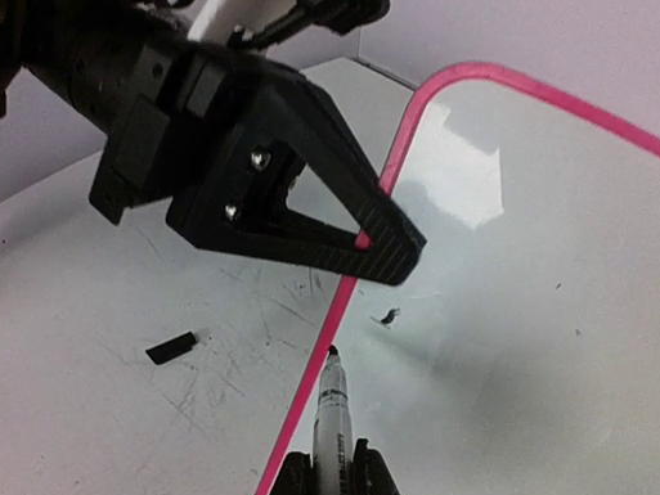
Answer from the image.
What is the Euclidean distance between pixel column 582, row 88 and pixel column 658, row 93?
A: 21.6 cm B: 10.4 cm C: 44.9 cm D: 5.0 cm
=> B: 10.4 cm
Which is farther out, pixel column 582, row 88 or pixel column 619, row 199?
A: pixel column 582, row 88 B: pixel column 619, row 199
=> A: pixel column 582, row 88
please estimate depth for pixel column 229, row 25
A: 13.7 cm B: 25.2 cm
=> A: 13.7 cm
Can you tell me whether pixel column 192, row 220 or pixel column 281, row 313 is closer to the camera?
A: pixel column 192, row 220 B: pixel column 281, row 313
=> A: pixel column 192, row 220
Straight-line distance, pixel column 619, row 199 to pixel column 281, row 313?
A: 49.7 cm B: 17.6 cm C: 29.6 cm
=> C: 29.6 cm
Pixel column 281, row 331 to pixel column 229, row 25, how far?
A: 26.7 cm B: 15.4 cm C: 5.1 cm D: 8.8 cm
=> A: 26.7 cm
